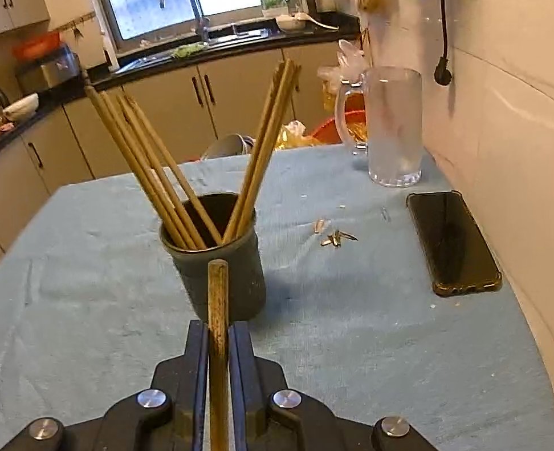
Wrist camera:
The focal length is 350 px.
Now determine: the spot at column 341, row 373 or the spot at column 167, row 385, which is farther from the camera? The spot at column 341, row 373
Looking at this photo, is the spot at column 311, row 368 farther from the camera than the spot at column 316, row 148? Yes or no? No
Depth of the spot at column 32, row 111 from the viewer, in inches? 48.4 inches
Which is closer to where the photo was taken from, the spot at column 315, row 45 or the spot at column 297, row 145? The spot at column 297, row 145
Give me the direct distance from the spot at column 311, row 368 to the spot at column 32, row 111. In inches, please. 62.7 inches
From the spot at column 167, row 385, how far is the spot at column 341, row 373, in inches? 8.5 inches
